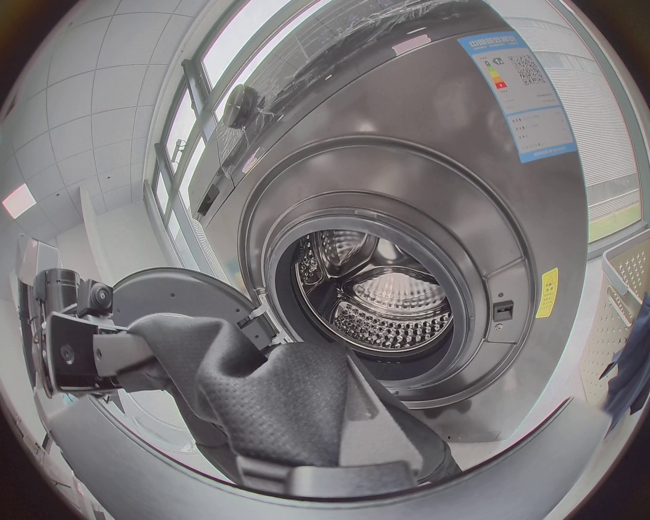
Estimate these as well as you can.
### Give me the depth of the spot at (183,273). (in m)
Maybe 0.277 metres.

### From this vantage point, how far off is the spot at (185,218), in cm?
Around 216.6 centimetres.

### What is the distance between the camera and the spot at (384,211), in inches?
That's 6.3 inches.

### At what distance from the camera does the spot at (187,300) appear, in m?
Maybe 0.269 metres.

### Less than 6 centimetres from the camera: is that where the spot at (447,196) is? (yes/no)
no

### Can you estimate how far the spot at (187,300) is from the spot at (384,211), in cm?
About 35.4 centimetres, straight-line.

